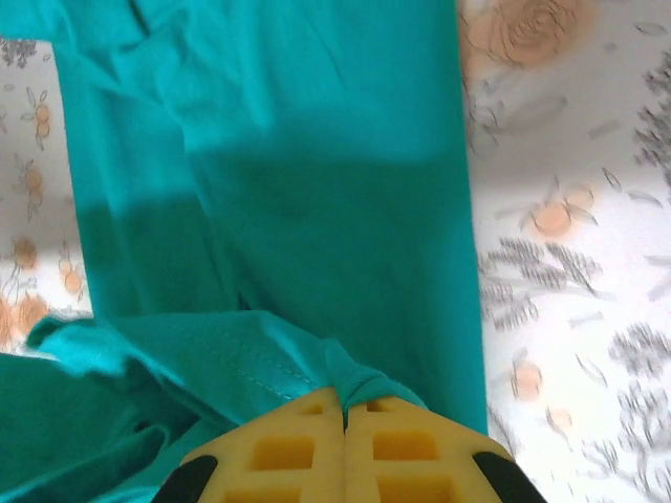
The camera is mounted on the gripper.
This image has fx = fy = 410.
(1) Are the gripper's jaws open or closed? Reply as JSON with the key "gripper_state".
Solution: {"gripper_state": "closed"}
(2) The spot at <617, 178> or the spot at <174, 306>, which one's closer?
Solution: the spot at <617, 178>
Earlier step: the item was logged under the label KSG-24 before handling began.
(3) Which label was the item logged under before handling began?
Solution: The item was logged under the label KSG-24.
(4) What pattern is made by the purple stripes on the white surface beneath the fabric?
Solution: No purple stripes; it's a floral print
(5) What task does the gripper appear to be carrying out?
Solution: Folding or arranging a cloth
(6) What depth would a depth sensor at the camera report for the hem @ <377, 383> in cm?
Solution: 8.6 cm
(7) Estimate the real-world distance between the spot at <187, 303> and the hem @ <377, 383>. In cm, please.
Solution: 13.4 cm
